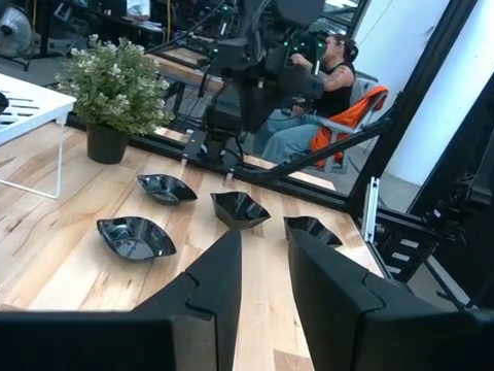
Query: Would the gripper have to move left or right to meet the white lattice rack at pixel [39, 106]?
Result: Left.
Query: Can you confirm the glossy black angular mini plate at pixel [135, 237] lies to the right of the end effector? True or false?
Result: False.
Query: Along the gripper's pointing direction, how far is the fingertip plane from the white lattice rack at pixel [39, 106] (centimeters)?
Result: About 31.8 centimeters.
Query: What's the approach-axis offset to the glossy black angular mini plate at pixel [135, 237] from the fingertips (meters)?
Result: About 0.303 meters.
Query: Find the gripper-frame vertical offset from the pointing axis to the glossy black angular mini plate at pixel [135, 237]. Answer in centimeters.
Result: Down 15.9 centimeters.
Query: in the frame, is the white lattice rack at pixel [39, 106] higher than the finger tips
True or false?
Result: True.
